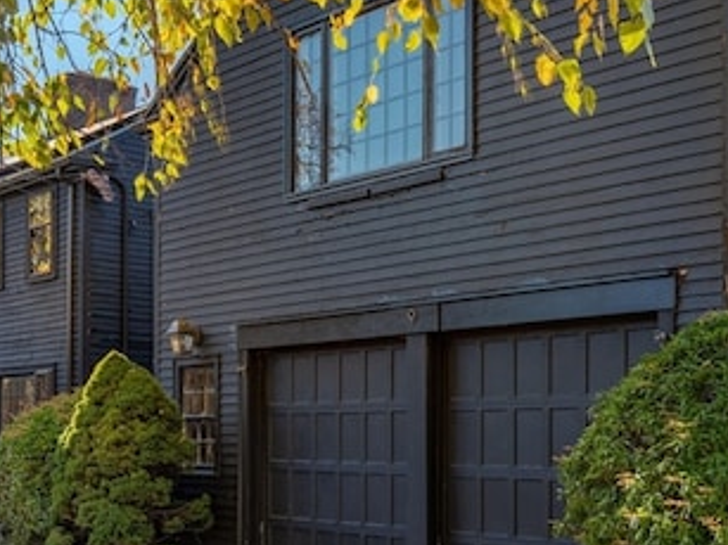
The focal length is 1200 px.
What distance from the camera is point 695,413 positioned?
263 inches

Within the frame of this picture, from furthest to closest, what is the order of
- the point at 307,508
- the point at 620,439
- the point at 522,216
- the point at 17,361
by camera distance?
the point at 17,361 → the point at 307,508 → the point at 522,216 → the point at 620,439

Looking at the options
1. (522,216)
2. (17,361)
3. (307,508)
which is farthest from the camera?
(17,361)

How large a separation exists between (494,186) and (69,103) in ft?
13.4

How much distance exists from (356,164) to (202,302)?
2.67m

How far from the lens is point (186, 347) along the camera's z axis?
41.6ft

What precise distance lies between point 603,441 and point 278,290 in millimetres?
5253

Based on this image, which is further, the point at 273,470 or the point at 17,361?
the point at 17,361

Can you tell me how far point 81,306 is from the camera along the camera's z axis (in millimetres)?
17127

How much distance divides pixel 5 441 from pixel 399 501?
5.04 meters

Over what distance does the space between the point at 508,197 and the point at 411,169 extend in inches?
45.2

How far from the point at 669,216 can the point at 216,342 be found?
5.68 meters

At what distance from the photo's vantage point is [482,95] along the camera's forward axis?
384 inches

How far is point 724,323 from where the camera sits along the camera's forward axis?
7070 millimetres

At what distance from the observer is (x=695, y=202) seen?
809 centimetres

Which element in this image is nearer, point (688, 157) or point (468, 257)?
point (688, 157)

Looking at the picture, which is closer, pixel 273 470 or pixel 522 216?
pixel 522 216

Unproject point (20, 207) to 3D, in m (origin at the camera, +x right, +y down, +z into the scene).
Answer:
(-5.24, -1.00, 18.82)

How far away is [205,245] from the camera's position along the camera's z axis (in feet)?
41.9

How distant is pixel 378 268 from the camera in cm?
1061

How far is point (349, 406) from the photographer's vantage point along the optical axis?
1103 cm

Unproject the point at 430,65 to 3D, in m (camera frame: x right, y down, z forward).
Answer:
(0.58, -1.81, 10.45)

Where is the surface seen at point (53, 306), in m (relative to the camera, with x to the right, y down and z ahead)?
(-4.49, 0.50, 17.79)
